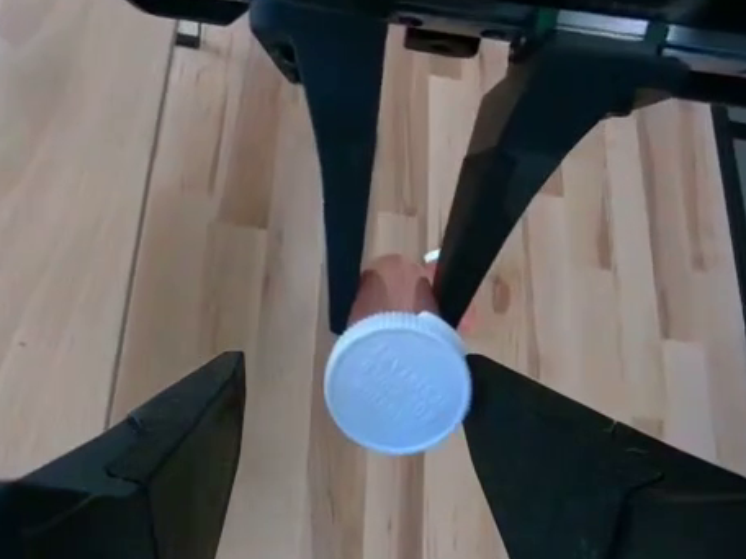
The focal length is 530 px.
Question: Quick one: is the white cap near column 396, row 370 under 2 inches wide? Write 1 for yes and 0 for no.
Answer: 1

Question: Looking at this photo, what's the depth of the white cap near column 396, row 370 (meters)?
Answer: 0.095 meters

